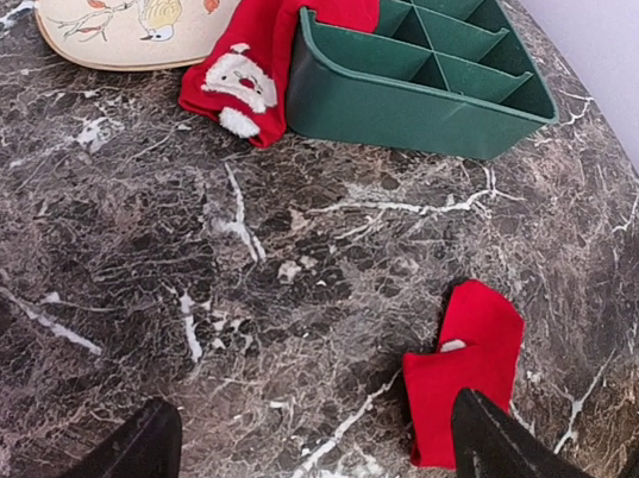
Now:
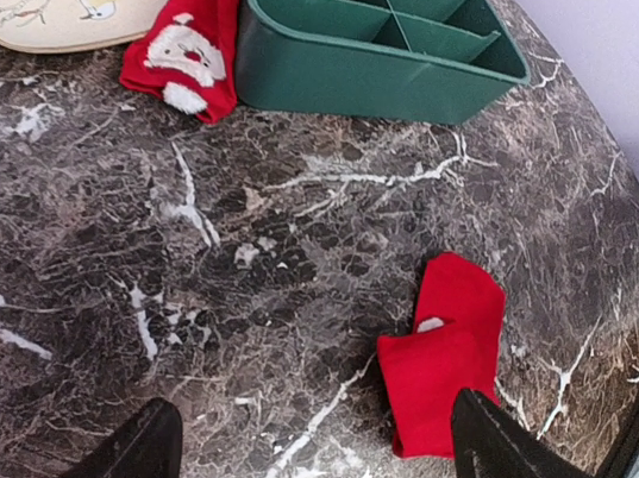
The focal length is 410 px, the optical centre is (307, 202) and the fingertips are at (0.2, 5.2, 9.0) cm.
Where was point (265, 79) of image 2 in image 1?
[314, 109]
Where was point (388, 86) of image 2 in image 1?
[426, 122]
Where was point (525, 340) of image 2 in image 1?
[540, 367]
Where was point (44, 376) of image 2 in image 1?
[92, 369]
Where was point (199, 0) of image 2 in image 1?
[255, 31]
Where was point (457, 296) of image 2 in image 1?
[479, 321]
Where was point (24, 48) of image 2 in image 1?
[87, 63]
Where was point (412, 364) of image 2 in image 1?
[434, 381]
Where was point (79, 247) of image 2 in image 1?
[134, 254]
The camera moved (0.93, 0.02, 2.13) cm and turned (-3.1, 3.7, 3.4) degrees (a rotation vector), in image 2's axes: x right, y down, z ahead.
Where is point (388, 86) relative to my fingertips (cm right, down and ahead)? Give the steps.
Match in image 1: (426, 122)
Lens distortion: small
Without the rotation = (426, 122) rotated by (3.1, -3.7, -3.4) degrees = (394, 94)
Shift in y = 94 - 86 = 8 px, too small to triangulate
Depth ~ 26.5 cm
Right of the camera ~ 5.4 cm
Down from the camera ~ -7.9 cm
From the fingertips = (right, down, depth) - fingertips = (5.4, -7.9, 26.5) - (0.2, 5.2, 9.0) = (5.2, -13.1, 17.5) cm
If I closed now, would that point be between the fingertips? no
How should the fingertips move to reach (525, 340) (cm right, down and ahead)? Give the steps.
Match in image 1: (540, 367)
Lens distortion: too large to triangulate
Depth ~ 28.4 cm
Right of the camera ~ 17.5 cm
Down from the camera ~ 11.1 cm
From the fingertips = (right, down, depth) - fingertips = (17.5, 11.1, 28.4) - (0.2, 5.2, 9.0) = (17.3, 5.9, 19.4) cm
If I closed now, would that point be between the fingertips? no
